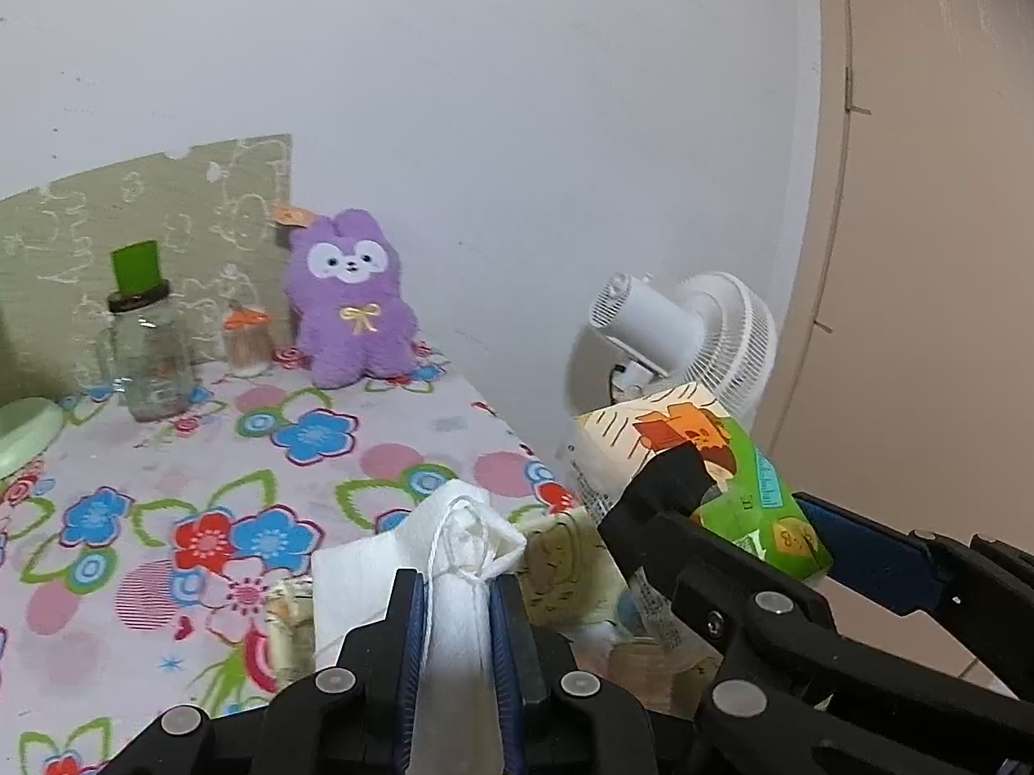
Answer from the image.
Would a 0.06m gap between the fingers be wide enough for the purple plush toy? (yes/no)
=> no
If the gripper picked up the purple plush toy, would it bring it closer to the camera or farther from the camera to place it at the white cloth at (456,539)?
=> closer
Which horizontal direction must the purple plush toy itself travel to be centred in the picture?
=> right
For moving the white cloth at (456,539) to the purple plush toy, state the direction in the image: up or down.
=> up
